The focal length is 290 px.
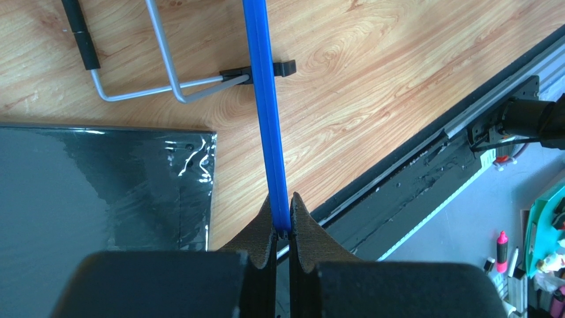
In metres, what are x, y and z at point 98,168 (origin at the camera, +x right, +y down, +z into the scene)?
(-0.158, 0.005, 0.238)

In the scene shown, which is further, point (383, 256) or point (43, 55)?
point (383, 256)

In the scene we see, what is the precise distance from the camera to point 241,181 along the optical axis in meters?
0.32

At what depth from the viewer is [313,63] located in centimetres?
31.6

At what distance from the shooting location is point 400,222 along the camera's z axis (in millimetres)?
459

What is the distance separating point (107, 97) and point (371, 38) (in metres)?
0.29

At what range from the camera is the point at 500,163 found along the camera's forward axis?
1.823 feet

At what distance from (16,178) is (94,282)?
0.26 meters

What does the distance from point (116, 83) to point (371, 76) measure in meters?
0.28

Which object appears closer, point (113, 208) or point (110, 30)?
point (110, 30)

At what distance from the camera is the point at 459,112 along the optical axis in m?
0.47

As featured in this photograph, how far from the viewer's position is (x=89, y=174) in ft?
0.78

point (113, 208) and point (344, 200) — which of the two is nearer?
point (113, 208)

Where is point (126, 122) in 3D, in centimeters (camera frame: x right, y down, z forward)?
(-13.9, -3.5, 24.8)

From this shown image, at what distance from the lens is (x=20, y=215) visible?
8.78 inches

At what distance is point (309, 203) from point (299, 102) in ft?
0.42

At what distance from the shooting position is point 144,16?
0.23 metres
